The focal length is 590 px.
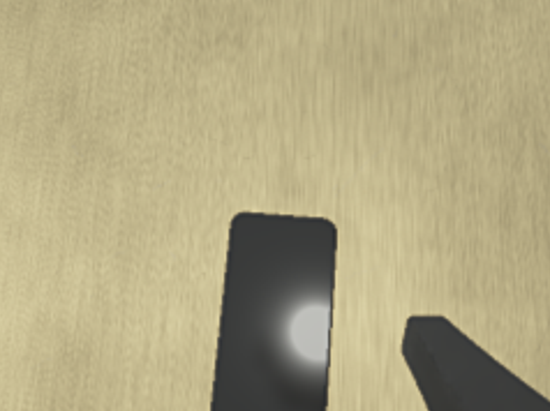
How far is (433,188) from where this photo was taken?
0.41m

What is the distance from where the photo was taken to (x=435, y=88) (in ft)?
1.38

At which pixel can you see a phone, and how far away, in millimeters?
[276, 335], 388 millimeters

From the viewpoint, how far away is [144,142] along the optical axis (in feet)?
1.42

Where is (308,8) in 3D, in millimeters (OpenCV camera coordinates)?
(24, -148, 442)

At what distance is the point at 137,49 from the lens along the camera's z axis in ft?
1.47

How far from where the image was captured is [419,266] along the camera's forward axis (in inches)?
15.63

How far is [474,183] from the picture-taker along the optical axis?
40.5 centimetres

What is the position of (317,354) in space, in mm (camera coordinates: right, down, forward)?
(25, 92, 384)

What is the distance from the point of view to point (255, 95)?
16.99 inches

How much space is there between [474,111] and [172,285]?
0.23 metres

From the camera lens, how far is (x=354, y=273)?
40.0cm
